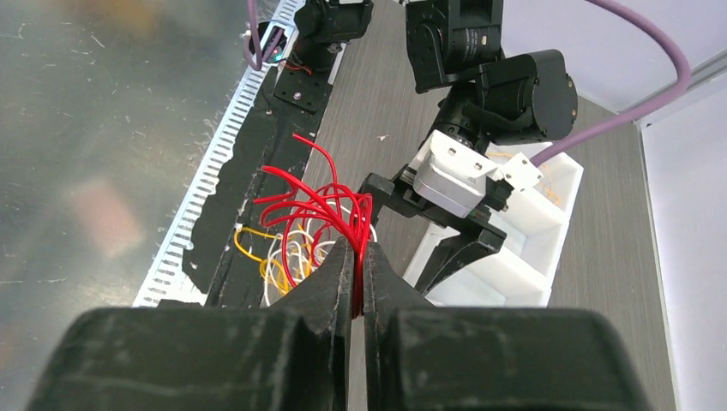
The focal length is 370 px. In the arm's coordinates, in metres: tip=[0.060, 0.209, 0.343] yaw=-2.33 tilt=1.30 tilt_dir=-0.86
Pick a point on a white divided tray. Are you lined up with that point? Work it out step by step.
White divided tray: pixel (506, 280)
Where the gripper would land if lowered straight down: (264, 323)
Error right in the image ≈ 0.319 m
Error up in the image ≈ 0.064 m
Image right, in the arm's axes = (cos(yaw), sin(yaw)) = (cos(-2.33), sin(-2.33)) = (-0.688, -0.725)
Image up, in the arm's axes = (-sin(yaw), cos(yaw)) = (0.725, -0.688)
Move = error right × image right + error up × image up = 0.319 × (-0.688, -0.725) + 0.064 × (0.725, -0.688) = (-0.173, -0.275) m
Target = tip + move = (0.060, 0.209) + (-0.173, -0.275) = (-0.113, -0.066) m
Distance to move = √((-0.173)² + (-0.275)²) = 0.325 m
Lined up (within 0.02 m)? 0.325 ≥ 0.02, so no
